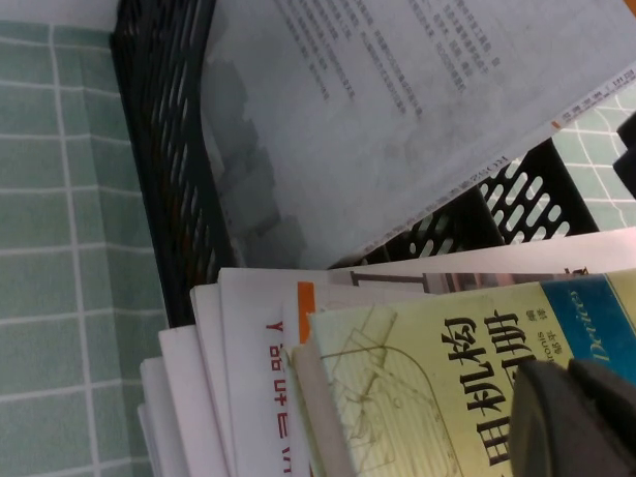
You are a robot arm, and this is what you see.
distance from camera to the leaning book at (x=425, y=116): 26.3 cm
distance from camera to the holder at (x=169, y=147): 37.1 cm
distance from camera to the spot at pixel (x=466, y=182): 24.7 cm
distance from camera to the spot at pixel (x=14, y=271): 35.4 cm
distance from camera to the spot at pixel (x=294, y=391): 23.3 cm
